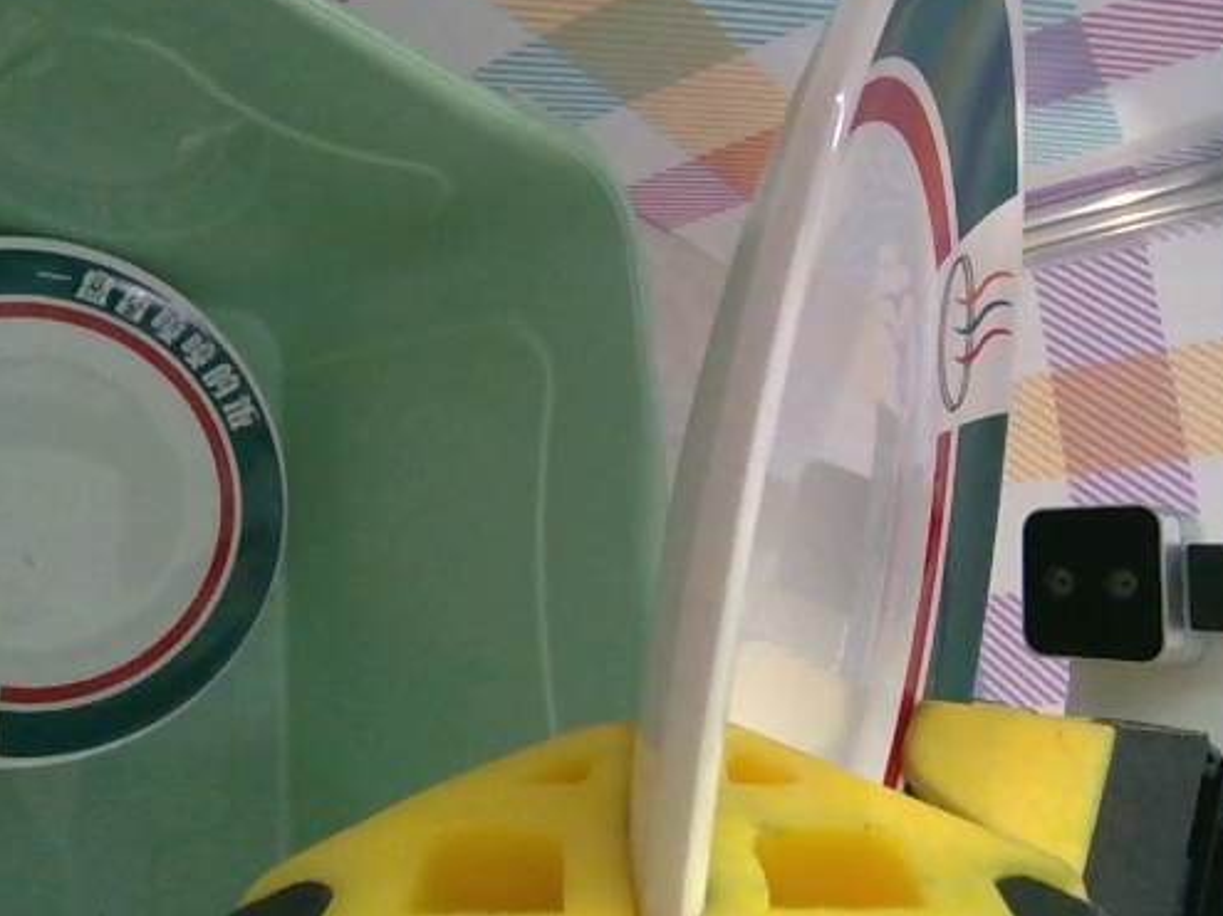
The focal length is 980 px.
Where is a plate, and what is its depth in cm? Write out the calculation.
Location: (90, 513)
Opposite edges: (65, 759), (113, 261)
Size in the image = sqrt((113 - 65)**2 + (759 - 261)**2) = 500 px
Real size ~ 17.9 cm
Depth = focal length * real size / size in the image = 980 * 17.9 / 500 = 35.1 cm
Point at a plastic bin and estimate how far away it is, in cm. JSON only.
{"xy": [102, 75], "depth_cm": 26.3}
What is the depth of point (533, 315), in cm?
37.7
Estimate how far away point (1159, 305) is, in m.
0.768
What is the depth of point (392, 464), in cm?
40.8
